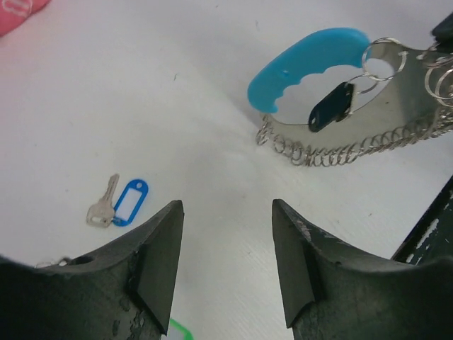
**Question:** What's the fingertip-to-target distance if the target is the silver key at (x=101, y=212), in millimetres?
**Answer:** 160

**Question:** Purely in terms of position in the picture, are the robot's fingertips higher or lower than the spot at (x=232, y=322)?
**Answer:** Higher.

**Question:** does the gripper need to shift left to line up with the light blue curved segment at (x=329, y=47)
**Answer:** No.

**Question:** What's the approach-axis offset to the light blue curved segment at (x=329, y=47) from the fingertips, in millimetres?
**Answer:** 79

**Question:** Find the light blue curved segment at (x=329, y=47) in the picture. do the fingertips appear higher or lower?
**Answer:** Lower.

